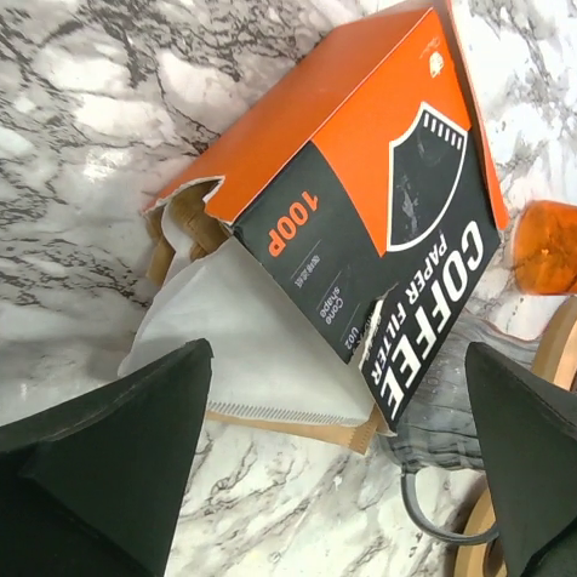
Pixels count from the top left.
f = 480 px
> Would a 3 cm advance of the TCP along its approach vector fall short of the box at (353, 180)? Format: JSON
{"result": true}
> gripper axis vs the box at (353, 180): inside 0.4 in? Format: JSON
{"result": false}
